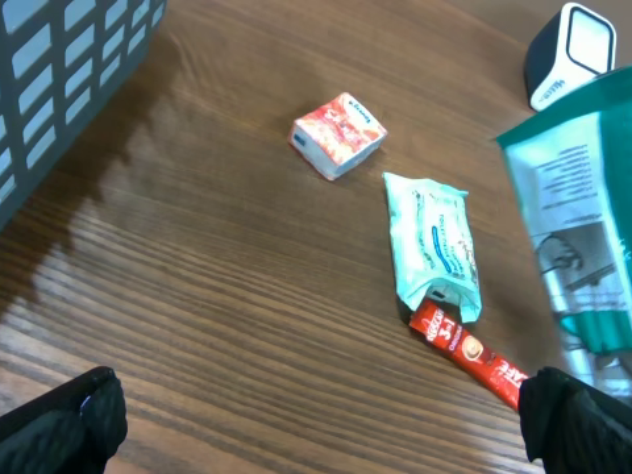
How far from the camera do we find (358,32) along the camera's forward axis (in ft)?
1.597

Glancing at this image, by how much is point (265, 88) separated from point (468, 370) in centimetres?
29.4

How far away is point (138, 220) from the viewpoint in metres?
0.289

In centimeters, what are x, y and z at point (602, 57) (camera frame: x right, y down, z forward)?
(35.8, -22.4, 51.8)

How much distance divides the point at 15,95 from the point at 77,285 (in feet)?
0.364

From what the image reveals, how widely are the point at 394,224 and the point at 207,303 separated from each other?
156mm

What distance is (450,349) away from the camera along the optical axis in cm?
31.1

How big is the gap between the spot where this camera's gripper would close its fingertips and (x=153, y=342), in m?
0.191

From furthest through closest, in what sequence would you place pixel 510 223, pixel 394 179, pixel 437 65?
pixel 437 65 > pixel 510 223 > pixel 394 179

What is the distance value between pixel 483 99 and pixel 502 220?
18.0cm

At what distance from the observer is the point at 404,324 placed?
1.051ft

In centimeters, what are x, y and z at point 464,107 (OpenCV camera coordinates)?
(17.2, -15.0, 48.9)

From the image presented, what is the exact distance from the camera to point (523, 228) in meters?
0.424

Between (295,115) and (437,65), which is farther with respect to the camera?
(437,65)

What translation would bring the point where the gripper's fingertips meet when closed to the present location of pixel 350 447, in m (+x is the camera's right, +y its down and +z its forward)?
(0.020, 0.097, 0.169)

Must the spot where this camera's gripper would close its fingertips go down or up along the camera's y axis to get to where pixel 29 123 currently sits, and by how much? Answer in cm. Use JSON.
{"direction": "up", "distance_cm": 9.2}

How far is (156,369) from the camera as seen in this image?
249mm

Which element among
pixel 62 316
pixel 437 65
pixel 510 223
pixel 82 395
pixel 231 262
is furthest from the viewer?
pixel 437 65

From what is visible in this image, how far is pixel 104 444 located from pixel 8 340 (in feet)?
0.617

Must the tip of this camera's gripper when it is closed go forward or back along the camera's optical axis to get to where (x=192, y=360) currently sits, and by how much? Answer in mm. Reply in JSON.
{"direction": "forward", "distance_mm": 163}

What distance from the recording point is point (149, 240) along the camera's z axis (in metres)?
0.285

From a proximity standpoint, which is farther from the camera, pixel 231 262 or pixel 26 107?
pixel 231 262

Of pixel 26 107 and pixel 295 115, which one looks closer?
pixel 26 107

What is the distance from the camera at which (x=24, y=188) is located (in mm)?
257

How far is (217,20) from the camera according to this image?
0.413 metres

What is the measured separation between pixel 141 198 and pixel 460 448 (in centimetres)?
27.8

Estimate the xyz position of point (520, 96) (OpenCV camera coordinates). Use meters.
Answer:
(0.267, -0.182, 0.546)
